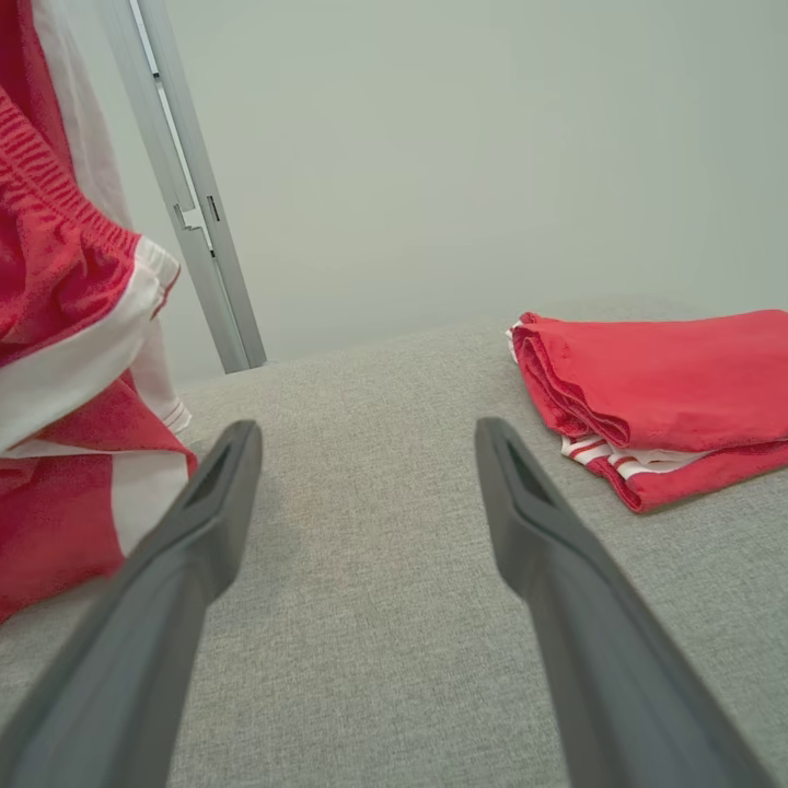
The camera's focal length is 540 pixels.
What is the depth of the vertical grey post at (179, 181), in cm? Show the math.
Real size ≈ 7.3 cm
Edge pixels: (160, 188), (211, 172)
Size in pixels = √((211 - 160)² + (188 - 172)²) = 53 px
Distance from the camera = focal length × real size / size in pixels = 540 × 7.3 / 53 = 74.4 cm
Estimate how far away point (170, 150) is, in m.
0.72
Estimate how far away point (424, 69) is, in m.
0.70
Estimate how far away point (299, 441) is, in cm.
37.9
